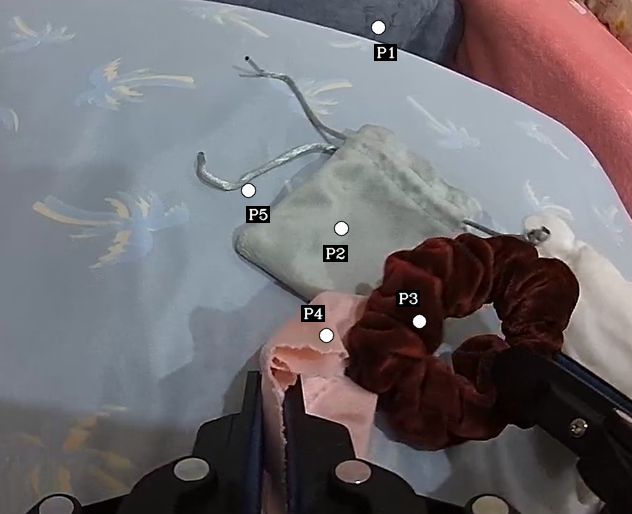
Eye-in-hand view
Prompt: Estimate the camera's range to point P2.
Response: 171 millimeters.

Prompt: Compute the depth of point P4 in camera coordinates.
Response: I'd estimate 123 millimeters.

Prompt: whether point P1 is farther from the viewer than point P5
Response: Yes.

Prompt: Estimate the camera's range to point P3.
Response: It's 128 millimeters away.

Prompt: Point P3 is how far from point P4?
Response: That's roughly 29 millimeters.

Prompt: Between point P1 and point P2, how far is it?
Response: Close to 447 millimeters.

